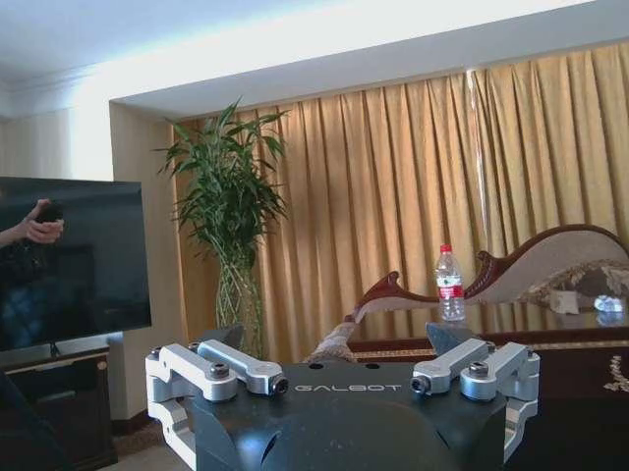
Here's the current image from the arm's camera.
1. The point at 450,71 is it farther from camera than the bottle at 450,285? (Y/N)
Y
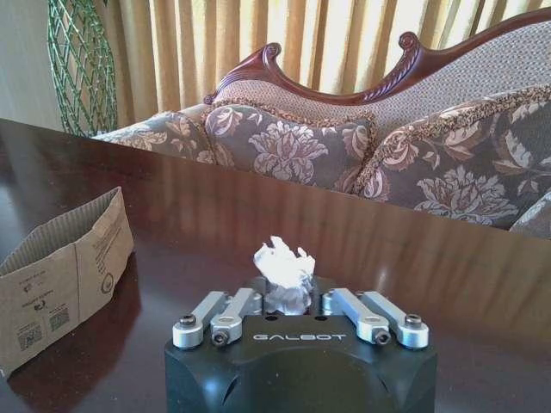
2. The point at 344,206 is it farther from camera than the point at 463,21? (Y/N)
N
